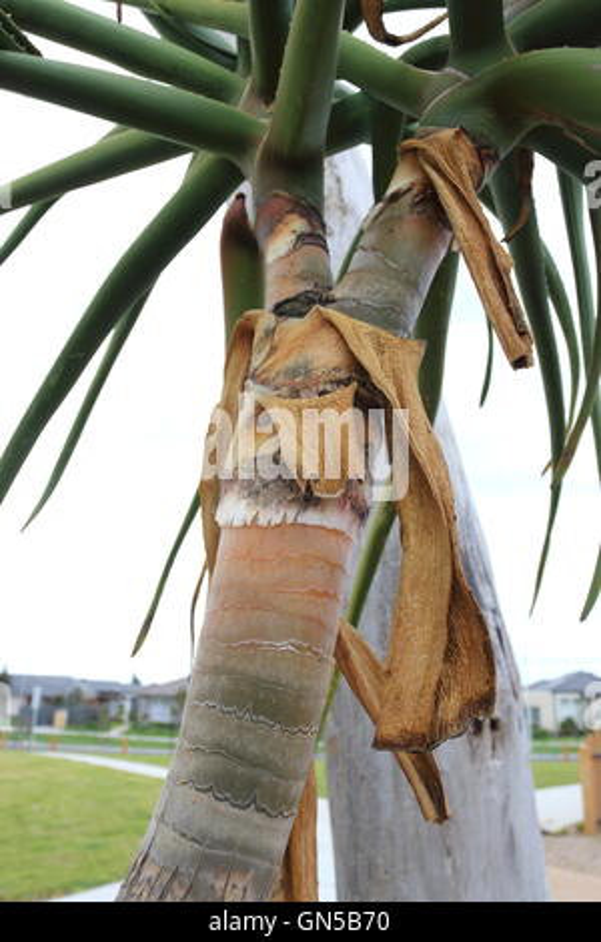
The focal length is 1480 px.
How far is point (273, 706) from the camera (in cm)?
265.1
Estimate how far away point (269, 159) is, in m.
2.770
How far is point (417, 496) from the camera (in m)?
2.678
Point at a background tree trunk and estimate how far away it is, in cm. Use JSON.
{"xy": [465, 764], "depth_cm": 338.7}
